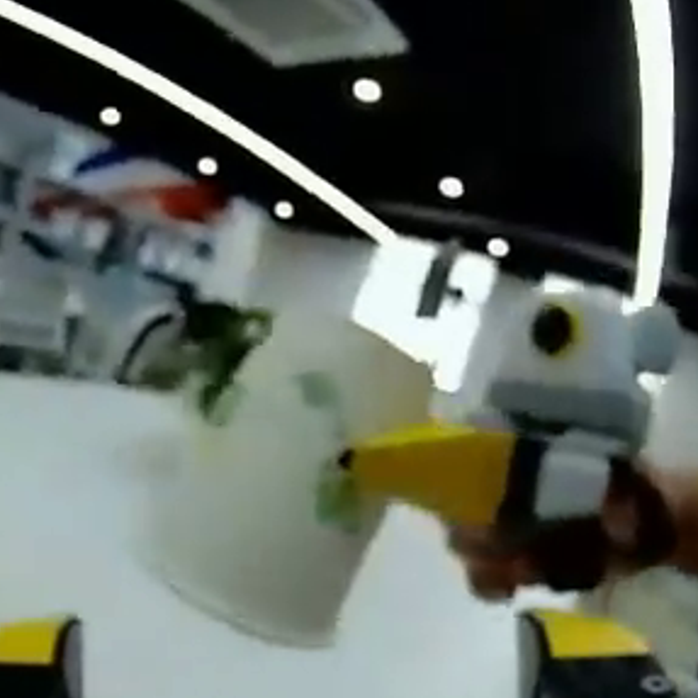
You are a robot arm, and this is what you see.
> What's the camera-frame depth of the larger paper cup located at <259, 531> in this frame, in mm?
120
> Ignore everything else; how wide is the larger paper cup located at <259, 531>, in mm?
52
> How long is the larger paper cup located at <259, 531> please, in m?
0.079
